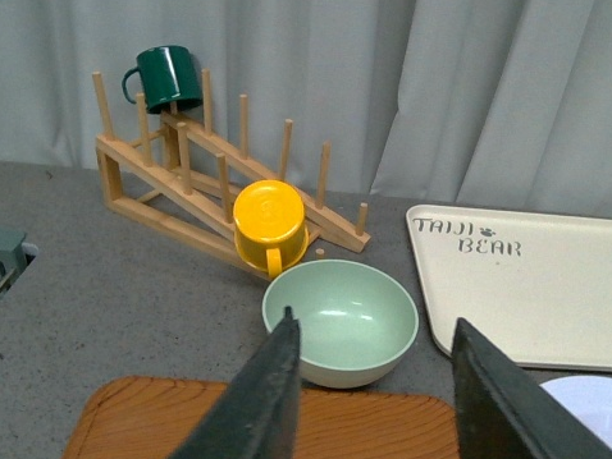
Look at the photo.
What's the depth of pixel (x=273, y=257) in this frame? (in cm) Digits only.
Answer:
47.9
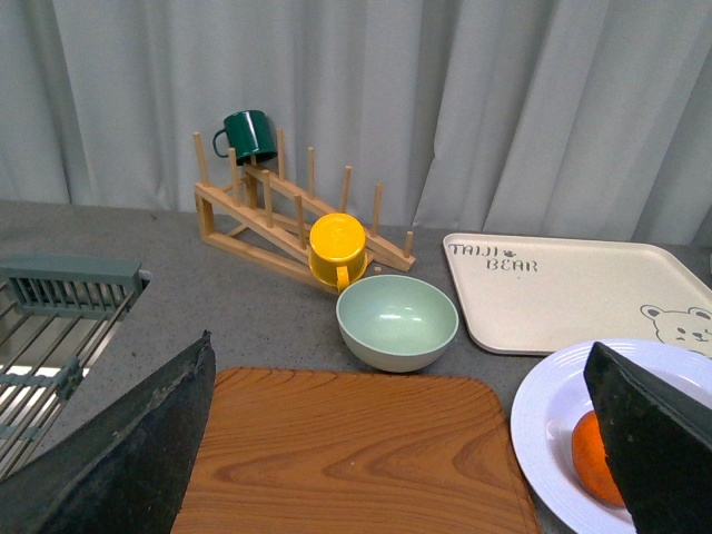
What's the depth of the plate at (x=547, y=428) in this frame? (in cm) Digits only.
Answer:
41.7
